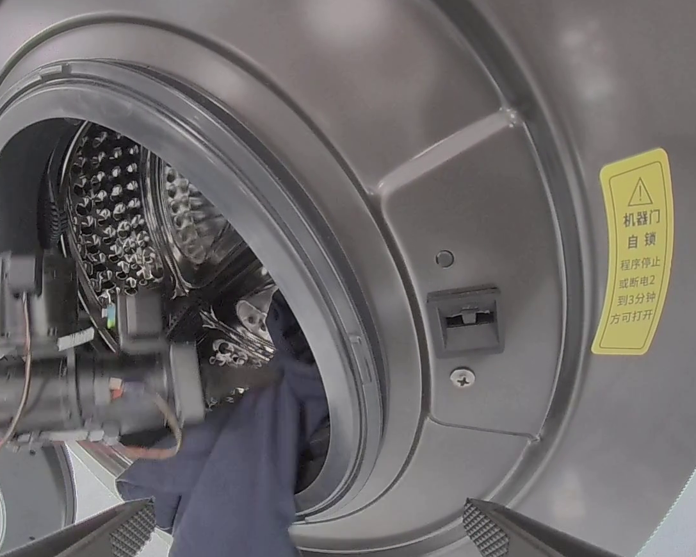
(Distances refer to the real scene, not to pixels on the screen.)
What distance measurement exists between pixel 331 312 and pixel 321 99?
65 millimetres

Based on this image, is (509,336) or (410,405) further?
(410,405)

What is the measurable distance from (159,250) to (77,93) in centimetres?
45.1

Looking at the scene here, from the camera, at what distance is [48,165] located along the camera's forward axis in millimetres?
184

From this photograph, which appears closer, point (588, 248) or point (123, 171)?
point (588, 248)

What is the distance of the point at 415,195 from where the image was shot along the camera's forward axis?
9.2 centimetres

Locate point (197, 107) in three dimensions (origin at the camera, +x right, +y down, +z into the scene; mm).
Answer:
(-44, -54, 92)

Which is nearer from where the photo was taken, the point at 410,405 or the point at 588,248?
the point at 588,248

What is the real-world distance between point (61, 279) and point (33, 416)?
0.09 m

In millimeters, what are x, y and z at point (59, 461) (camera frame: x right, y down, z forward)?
(-300, 182, 234)

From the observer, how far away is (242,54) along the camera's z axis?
0.09 meters

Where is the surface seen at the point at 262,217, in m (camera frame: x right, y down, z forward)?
(-0.026, -0.019, 0.102)

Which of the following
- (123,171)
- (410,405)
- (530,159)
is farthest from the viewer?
(123,171)

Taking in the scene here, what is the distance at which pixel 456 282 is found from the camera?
0.322 feet

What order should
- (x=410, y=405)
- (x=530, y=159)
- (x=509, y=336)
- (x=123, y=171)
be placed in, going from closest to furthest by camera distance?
(x=530, y=159) < (x=509, y=336) < (x=410, y=405) < (x=123, y=171)

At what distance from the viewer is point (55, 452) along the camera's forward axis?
0.23 meters

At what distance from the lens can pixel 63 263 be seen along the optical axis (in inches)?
6.54

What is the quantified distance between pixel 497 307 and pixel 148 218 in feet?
1.74

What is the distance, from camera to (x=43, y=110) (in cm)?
10.3

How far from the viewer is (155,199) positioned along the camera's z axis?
0.48 m

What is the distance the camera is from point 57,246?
0.779 ft

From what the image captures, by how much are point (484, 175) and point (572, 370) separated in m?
0.06
